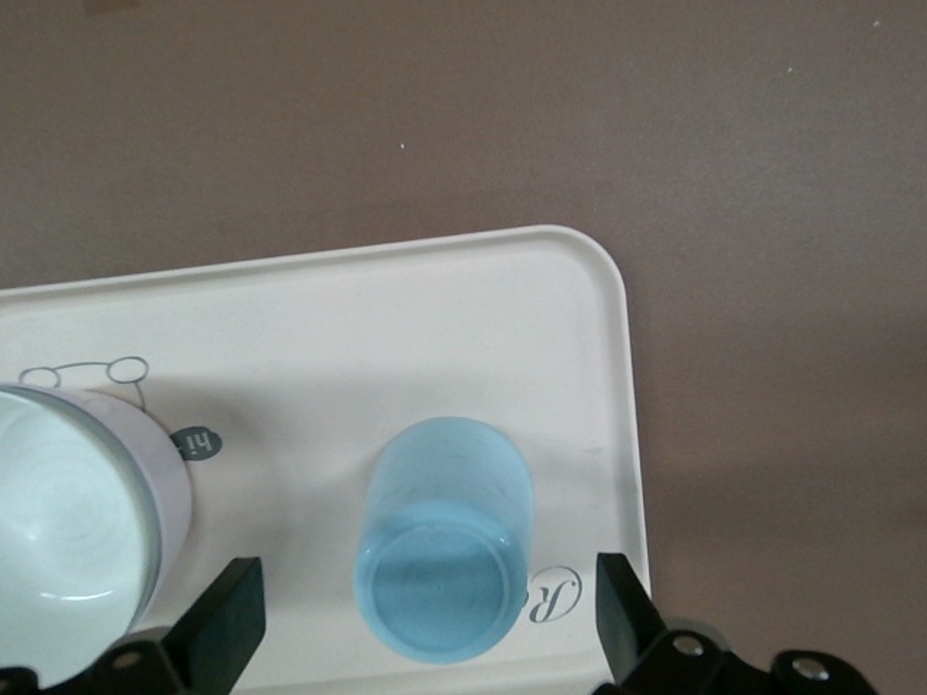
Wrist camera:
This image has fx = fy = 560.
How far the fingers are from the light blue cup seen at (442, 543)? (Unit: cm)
0.7 cm
